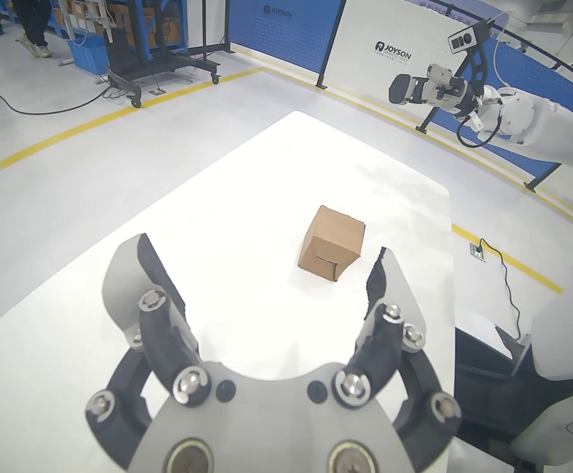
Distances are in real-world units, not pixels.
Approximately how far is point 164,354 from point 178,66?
9.315 feet

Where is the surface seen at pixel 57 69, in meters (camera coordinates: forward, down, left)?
(1.943, -1.776, 2.245)

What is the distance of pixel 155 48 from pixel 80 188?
2077 mm

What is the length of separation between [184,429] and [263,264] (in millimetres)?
321

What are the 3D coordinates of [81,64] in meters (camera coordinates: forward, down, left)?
(1.965, -1.805, 1.970)

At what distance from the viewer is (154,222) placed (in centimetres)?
36.7

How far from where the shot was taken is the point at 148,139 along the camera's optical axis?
4.914ft

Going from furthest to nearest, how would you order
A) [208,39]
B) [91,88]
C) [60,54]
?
1. [208,39]
2. [60,54]
3. [91,88]

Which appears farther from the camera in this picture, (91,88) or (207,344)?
(91,88)

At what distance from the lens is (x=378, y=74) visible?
2.472 m

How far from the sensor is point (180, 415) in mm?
52

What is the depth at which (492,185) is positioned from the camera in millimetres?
2133

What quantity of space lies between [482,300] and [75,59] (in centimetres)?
404.3

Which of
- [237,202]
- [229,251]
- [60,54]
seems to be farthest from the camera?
[60,54]

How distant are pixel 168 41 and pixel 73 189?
7.615ft

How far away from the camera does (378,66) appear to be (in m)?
2.412

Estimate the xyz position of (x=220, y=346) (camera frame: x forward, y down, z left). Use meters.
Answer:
(0.280, 0.140, 0.071)

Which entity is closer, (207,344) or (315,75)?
(207,344)

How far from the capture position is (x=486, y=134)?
38.7 cm

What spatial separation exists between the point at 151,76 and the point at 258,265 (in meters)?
2.762

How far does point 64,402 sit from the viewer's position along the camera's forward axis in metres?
0.208

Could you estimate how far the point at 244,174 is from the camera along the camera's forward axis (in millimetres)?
497

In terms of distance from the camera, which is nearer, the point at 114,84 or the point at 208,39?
the point at 114,84
